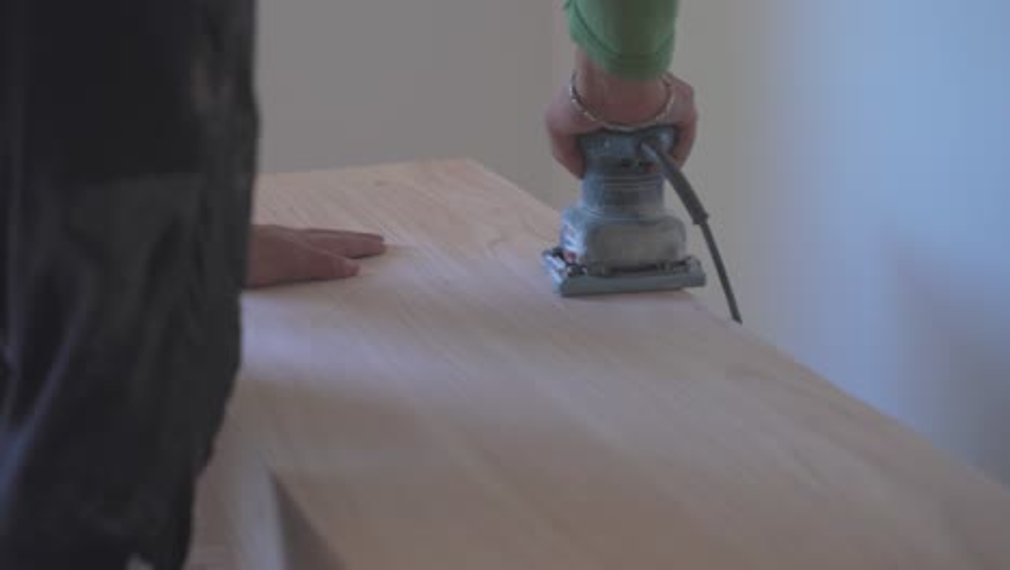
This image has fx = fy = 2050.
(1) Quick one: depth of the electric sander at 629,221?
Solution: 176.4 centimetres
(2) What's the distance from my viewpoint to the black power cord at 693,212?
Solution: 173.0 centimetres
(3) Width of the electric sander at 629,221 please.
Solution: 12.4 centimetres
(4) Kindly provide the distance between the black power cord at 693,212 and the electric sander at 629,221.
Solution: 6.3 centimetres
